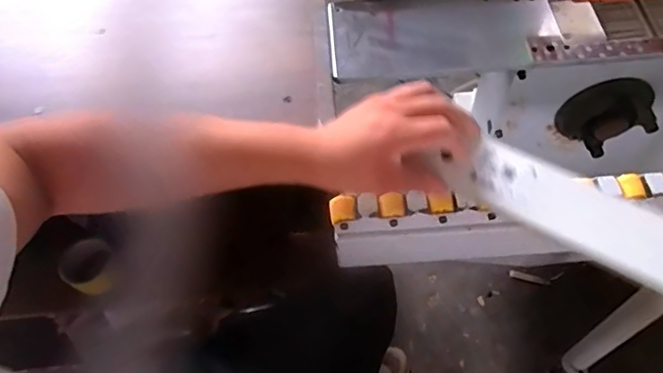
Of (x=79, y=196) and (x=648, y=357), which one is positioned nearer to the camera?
(x=79, y=196)

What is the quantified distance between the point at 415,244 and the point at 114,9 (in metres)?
0.49

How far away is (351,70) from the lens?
0.61 meters

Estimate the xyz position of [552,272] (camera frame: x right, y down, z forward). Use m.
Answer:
(0.576, 0.223, 1.306)

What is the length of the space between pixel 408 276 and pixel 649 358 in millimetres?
592

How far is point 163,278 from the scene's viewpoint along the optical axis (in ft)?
3.12

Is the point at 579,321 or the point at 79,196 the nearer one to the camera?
the point at 79,196

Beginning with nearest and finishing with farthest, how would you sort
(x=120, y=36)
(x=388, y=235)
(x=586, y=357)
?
(x=388, y=235) → (x=120, y=36) → (x=586, y=357)

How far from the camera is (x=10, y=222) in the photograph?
0.37 m

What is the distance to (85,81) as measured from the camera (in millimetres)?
649

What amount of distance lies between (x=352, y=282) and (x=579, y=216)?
331mm

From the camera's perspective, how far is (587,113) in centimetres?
66.1

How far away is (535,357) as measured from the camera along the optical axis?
1246 mm

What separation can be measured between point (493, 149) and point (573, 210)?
0.10 meters

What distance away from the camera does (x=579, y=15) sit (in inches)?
25.23

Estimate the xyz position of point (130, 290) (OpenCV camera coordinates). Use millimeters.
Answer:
(-354, 183, 942)

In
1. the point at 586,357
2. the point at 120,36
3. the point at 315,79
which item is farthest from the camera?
the point at 586,357

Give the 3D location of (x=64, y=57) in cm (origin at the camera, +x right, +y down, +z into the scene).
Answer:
(-33.1, -16.1, 64.8)

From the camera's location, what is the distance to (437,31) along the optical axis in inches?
40.83

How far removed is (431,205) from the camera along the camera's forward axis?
0.51 meters

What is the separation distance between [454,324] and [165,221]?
745 mm

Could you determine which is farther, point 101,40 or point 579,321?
point 579,321

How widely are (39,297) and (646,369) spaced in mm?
1280
